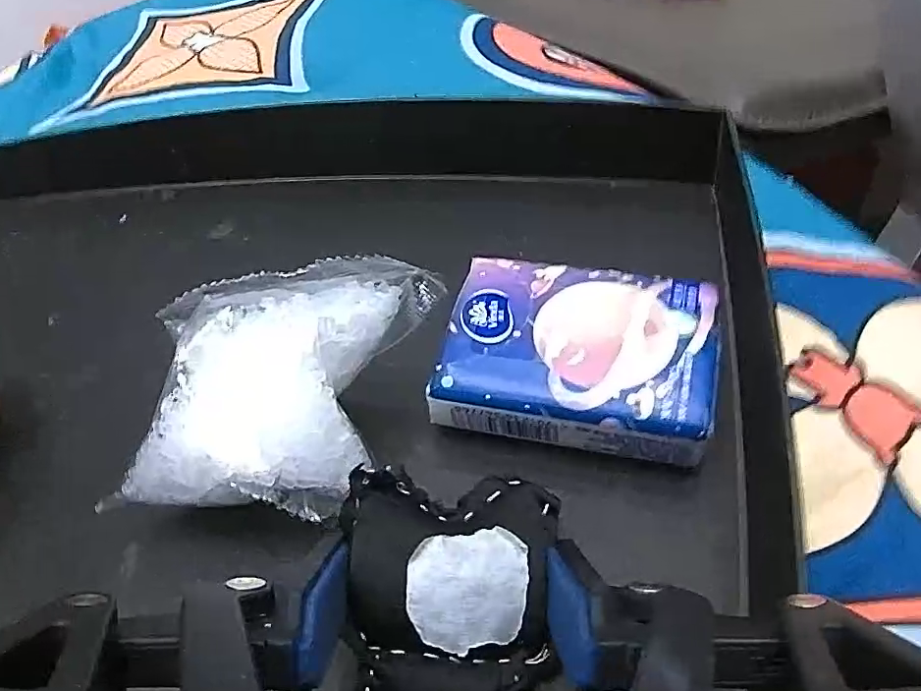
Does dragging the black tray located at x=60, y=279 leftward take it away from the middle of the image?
yes

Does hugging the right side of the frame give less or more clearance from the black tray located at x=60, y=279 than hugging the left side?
more

